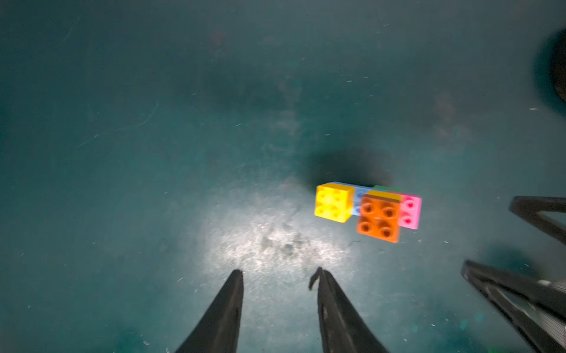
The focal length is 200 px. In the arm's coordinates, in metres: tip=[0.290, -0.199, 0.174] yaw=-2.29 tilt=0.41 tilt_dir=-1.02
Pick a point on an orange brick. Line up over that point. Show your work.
Orange brick: at (379, 220)
Spot straight below the gripper: (264, 204)
Error right in the picture ≈ 0.095 m
Error up in the picture ≈ 0.005 m (measured parallel to the ground, though from here the point appears below the landing spot)
Picture right, in the arm's axes = (cos(yaw), sin(yaw)) = (cos(-2.29), sin(-2.29)) = (-0.659, -0.752)
Picture up, in the arm's axes = (-sin(yaw), cos(yaw)) = (0.752, -0.659)
Move = error right × picture right + error up × picture up = 0.095 × (-0.659, -0.752) + 0.005 × (0.752, -0.659) = (-0.059, -0.075) m
New position = tip + move = (0.290, -0.199) + (-0.059, -0.075) = (0.231, -0.274) m
Distance to move = √((-0.059)² + (-0.075)²) = 0.095 m
Lined up before moving (within 0.02 m)? 0.095 ≥ 0.02, so no
